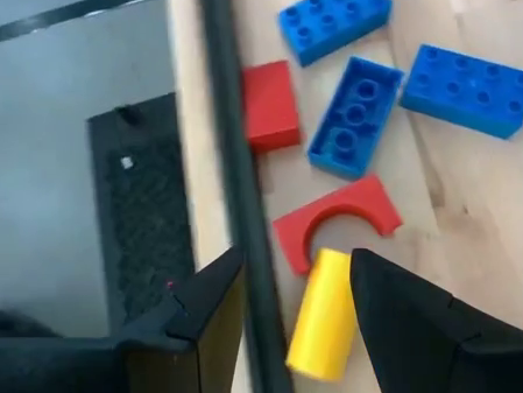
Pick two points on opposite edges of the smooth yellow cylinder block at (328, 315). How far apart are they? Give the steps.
True size ~ 6.0 cm
Endpoints: (312, 376), (346, 254)
Size in pixels = sqrt((346 - 312)**2 + (376 - 254)**2) = 127 px
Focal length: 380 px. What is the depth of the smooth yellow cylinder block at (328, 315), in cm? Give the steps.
Distance = focal length * true size / size in pixels = 380 * 6.0 / 127 = 18.0 cm
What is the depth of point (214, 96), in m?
0.233
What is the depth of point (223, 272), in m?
0.084
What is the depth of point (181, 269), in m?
0.511
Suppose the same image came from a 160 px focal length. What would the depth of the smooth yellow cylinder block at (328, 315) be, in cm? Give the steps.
Distance = focal length * true size / size in pixels = 160 * 6.0 / 127 = 7.6 cm
